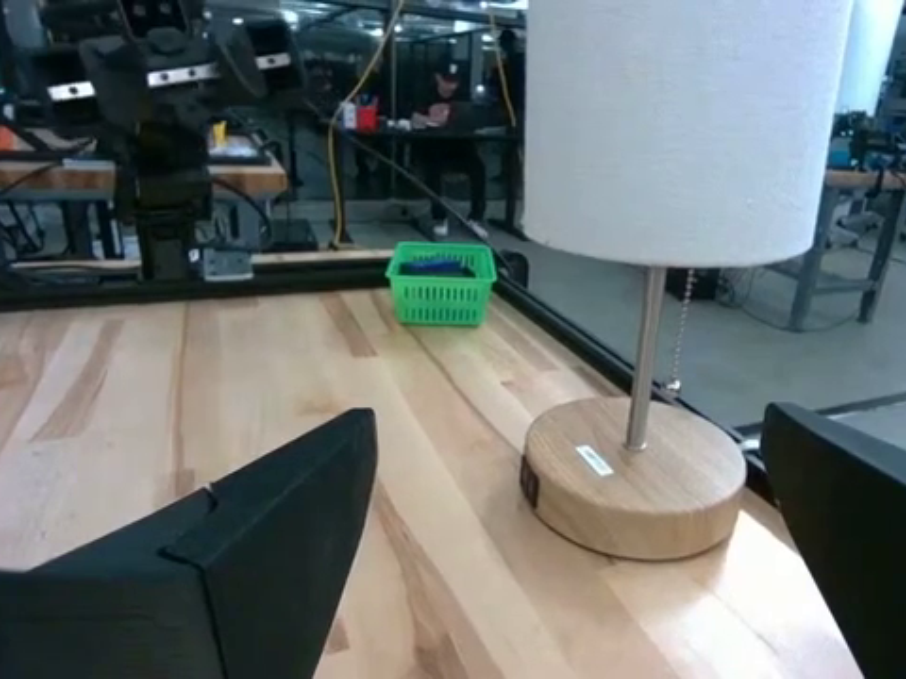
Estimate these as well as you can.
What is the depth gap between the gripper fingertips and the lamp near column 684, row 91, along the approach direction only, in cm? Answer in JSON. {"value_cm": 17.5}
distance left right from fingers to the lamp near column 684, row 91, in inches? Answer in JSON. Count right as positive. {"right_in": 2.1}
